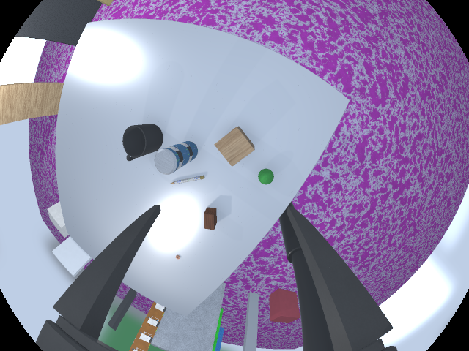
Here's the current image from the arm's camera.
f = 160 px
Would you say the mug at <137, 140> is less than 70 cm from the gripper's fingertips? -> Yes
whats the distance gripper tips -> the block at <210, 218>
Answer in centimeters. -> 32.9 cm
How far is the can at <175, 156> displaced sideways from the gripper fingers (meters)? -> Left by 0.103 m
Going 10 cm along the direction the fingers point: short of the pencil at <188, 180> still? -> Yes
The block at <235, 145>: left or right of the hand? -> Right
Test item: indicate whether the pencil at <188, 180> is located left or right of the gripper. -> Left
